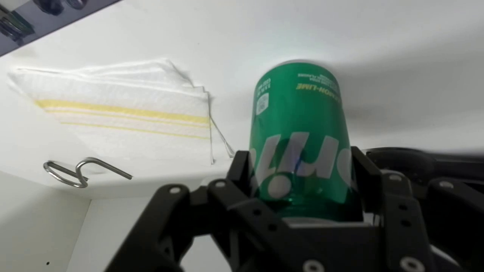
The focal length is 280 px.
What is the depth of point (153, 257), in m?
0.082
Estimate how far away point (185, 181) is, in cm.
40.0
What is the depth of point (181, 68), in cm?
18.6
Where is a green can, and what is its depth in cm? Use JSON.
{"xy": [298, 109], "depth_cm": 14.8}
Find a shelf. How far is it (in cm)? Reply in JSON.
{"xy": [211, 34], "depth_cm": 15.9}
